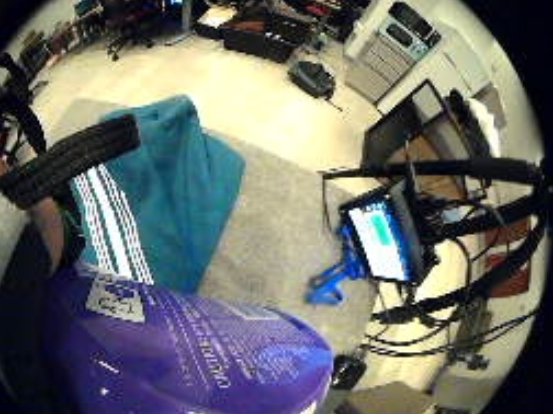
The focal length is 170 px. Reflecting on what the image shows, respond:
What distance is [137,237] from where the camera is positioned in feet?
0.442

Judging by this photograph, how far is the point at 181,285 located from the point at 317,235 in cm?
19.8

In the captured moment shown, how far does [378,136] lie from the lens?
3.580ft

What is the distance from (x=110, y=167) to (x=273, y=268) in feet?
0.730

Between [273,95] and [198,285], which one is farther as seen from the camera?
[273,95]

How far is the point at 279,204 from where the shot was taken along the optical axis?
24.2 centimetres

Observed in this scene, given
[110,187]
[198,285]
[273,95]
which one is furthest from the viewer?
[273,95]

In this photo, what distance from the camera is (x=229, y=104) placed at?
98.0cm

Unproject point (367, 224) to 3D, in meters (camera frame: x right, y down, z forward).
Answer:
(0.130, 0.023, 0.221)

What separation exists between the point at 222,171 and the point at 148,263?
0.143m

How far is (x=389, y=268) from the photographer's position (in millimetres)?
205

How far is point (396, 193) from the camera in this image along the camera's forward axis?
0.561ft

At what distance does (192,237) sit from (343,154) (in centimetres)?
119.3

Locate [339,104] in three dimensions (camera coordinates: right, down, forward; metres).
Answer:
(0.580, -0.918, 1.317)

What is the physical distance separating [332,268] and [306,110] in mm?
1233

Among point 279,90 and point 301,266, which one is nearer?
point 301,266

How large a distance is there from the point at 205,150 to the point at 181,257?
0.130 meters

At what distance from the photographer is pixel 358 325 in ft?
0.770

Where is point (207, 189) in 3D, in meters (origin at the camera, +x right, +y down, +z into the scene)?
(-0.078, -0.021, 0.178)

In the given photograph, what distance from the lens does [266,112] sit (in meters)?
1.039

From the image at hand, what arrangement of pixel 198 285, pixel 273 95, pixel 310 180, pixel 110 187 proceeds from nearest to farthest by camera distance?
pixel 110 187 → pixel 198 285 → pixel 310 180 → pixel 273 95

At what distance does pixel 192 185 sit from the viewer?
6.73 inches
